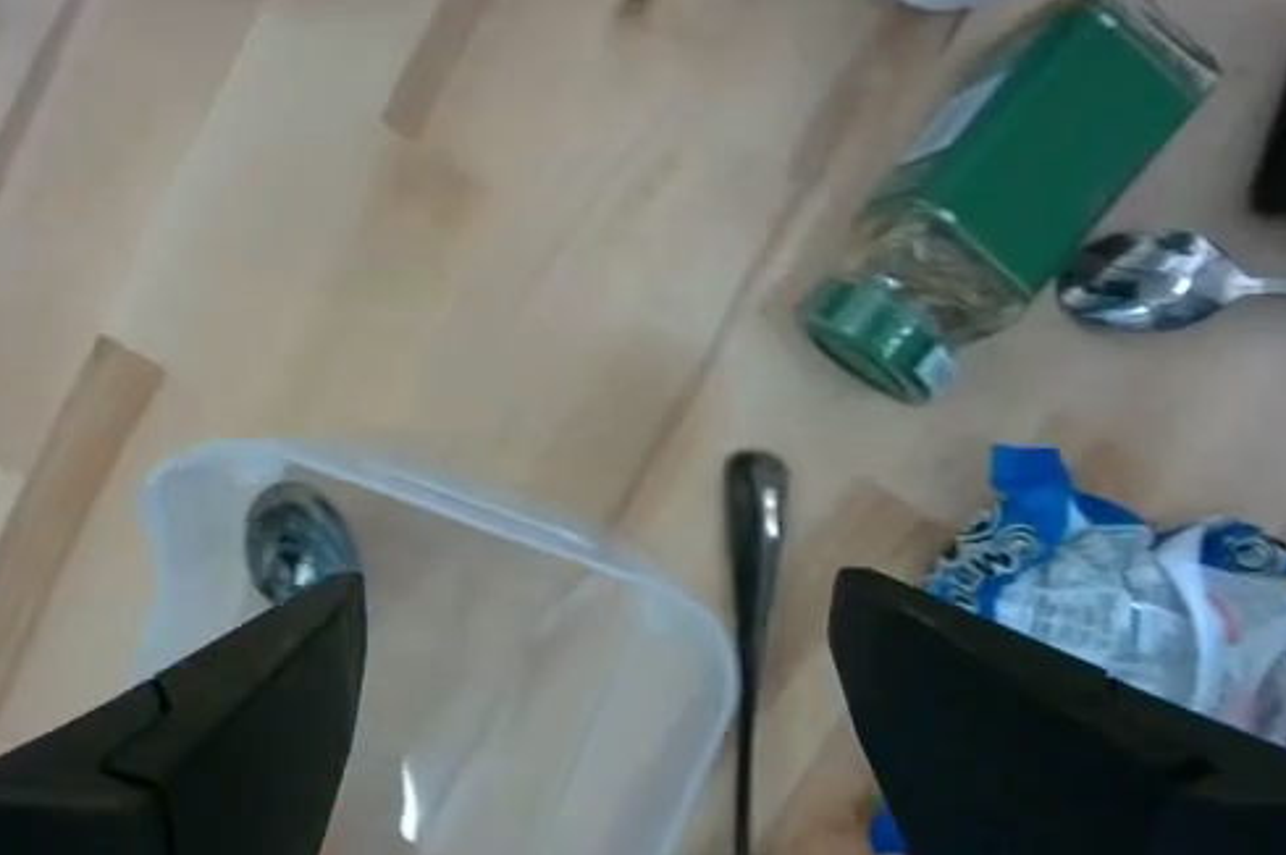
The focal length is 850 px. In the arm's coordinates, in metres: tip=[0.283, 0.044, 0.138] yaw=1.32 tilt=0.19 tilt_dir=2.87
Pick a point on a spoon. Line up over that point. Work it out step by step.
Spoon: at (1148, 279)
Spot straight below the gripper: (556, 438)
Offset right in the picture ≈ 0.170 m
Offset up in the picture ≈ 0.047 m
Picture right, in the arm's axes = (cos(yaw), sin(yaw)) = (cos(1.32), sin(1.32)) = (0.248, 0.969)
Picture up, in the arm's axes = (-sin(yaw), cos(yaw)) = (-0.969, 0.248)
Move = offset right × picture right + offset up × picture up = 0.170 × (0.248, 0.969) + 0.047 × (-0.969, 0.248) = (-0.003, 0.176) m
Target = tip + move = (0.283, 0.044) + (-0.003, 0.176) = (0.280, 0.220) m
Length of the move = √((-0.003)² + 0.176²) = 0.176 m
Lined up already (within 0.02 m)? 0.176 ≥ 0.02, so no
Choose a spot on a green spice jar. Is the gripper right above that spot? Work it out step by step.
Green spice jar: at (1066, 108)
Spot straight below the gripper: (556, 438)
Offset right in the picture ≈ 0.123 m
Offset up in the picture ≈ 0.086 m
Picture right, in the arm's axes = (cos(yaw), sin(yaw)) = (cos(1.32), sin(1.32)) = (0.248, 0.969)
Picture up, in the arm's axes = (-sin(yaw), cos(yaw)) = (-0.969, 0.248)
Move = offset right × picture right + offset up × picture up = 0.123 × (0.248, 0.969) + 0.086 × (-0.969, 0.248) = (-0.053, 0.141) m
Target = tip + move = (0.283, 0.044) + (-0.053, 0.141) = (0.230, 0.185) m
Length of the move = √((-0.053)² + 0.141²) = 0.151 m
Lined up (within 0.02 m)? 0.151 ≥ 0.02, so no
